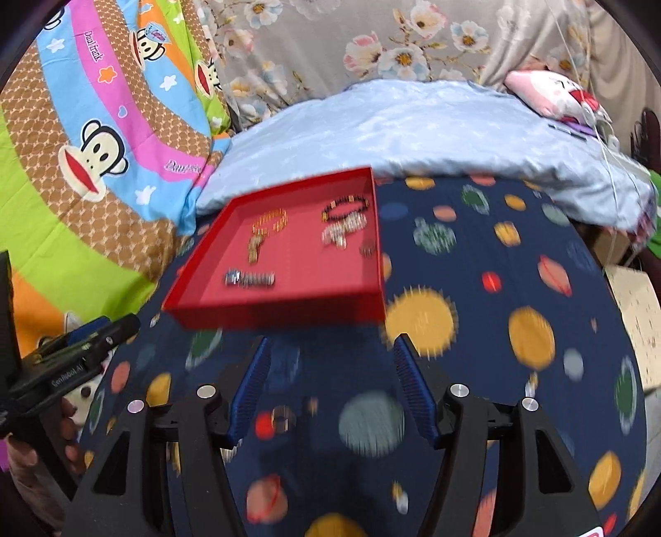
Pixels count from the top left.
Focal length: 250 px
measured depth of the bedspread at (515, 289): 21 centimetres
the bedspread at (515, 289) to the surface at (450, 343) dist: 9 centimetres
the surface at (410, 325) depth (from camera): 21 centimetres
